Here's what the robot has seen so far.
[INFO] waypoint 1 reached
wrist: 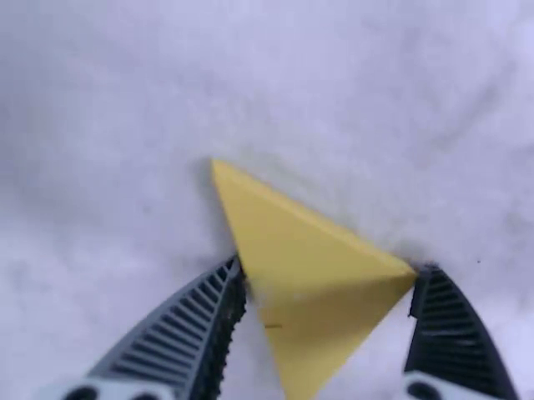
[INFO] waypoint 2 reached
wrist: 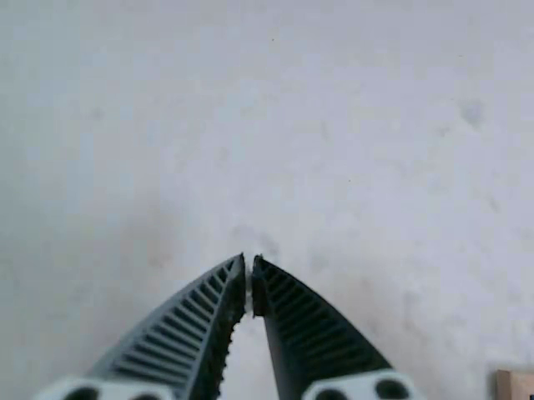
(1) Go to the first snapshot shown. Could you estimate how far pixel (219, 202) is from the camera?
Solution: 4.3 inches
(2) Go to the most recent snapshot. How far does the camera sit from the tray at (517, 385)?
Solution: 7.1 inches
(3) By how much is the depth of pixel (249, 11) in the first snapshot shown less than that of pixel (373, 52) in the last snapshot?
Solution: 6.0 inches
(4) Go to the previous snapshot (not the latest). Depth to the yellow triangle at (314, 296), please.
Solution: 4.5 inches
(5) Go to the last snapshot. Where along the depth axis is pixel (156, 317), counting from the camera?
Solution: 3.7 inches
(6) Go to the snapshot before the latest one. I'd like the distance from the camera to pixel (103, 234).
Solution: 4.5 inches
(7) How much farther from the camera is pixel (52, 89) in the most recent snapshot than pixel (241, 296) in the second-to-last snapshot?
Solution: 3.2 inches
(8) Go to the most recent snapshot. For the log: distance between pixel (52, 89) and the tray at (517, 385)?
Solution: 10.9 inches
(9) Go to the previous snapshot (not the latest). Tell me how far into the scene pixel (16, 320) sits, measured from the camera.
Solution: 5.0 inches
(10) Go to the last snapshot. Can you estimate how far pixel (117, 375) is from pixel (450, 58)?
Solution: 10.3 inches
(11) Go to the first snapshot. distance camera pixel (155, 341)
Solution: 3.5 inches
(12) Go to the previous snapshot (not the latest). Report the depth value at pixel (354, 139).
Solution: 4.0 inches
